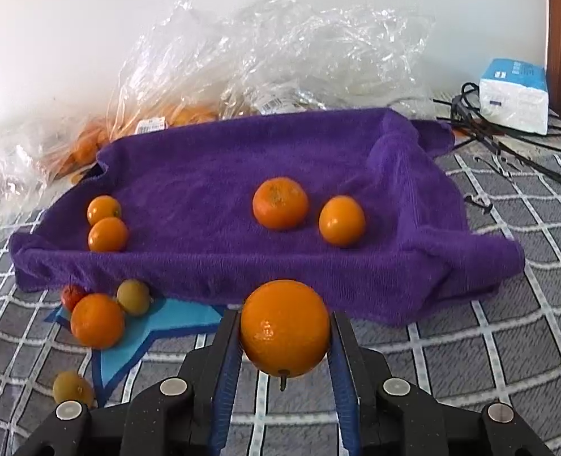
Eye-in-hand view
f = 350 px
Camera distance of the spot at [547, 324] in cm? Approx. 15.2 cm.
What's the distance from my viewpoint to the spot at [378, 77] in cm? Approx. 40.1 cm.
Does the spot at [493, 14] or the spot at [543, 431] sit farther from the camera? The spot at [493, 14].
